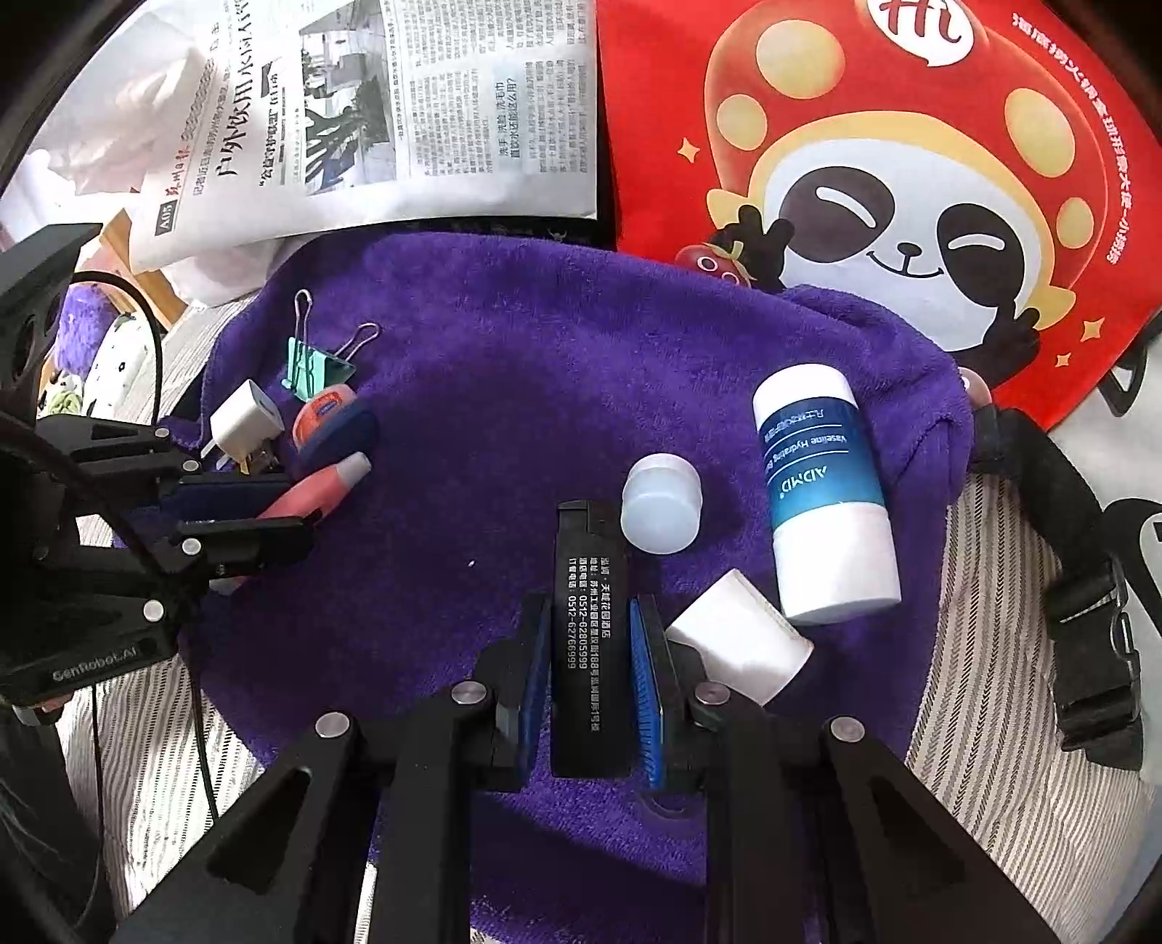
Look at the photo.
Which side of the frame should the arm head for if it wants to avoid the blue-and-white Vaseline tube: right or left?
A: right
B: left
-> B
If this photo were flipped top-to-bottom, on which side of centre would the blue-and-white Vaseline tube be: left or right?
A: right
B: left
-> A
